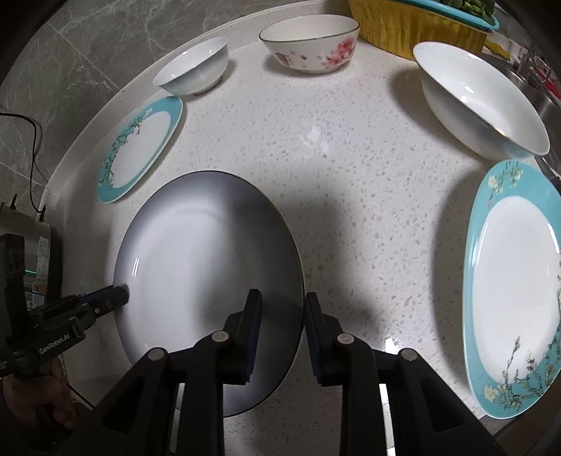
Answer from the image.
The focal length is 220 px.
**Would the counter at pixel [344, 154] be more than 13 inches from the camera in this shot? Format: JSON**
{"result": false}

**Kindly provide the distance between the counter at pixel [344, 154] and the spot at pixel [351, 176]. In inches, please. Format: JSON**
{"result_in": 0.8}

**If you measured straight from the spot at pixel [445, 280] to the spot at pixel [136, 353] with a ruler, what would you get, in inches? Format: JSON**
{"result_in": 10.3}

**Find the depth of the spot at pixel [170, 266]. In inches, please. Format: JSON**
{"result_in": 6.6}

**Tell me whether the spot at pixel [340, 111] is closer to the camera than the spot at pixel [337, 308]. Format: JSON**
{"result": false}

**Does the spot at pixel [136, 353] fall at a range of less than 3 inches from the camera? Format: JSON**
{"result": false}

